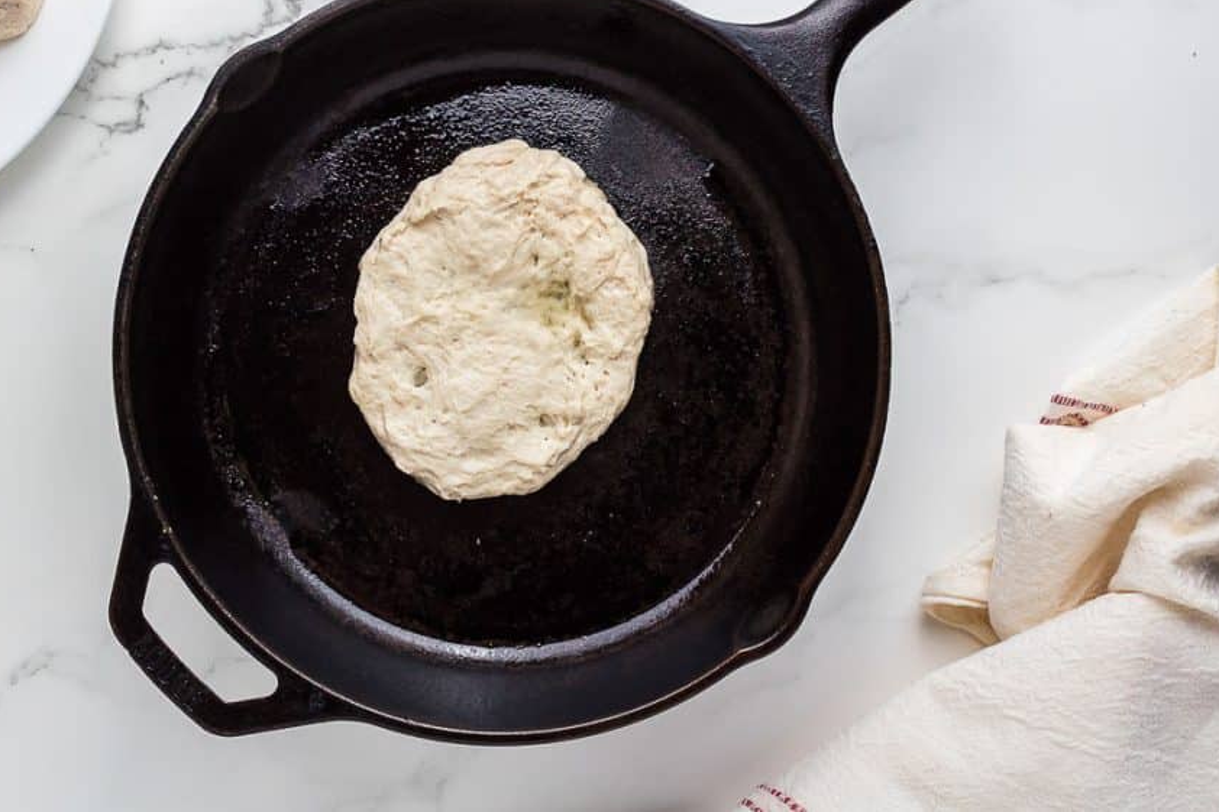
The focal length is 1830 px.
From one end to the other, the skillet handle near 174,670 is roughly 3.4 in.
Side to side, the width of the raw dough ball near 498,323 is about 4.4 in.
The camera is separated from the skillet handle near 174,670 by 26.8 in.
